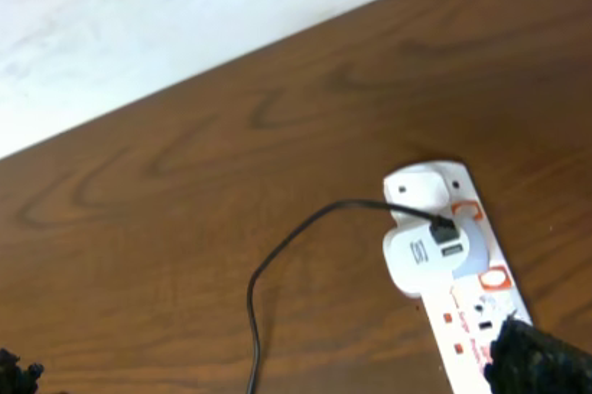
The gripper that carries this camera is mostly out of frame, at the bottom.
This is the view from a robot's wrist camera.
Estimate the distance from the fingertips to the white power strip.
approximately 27.2 cm
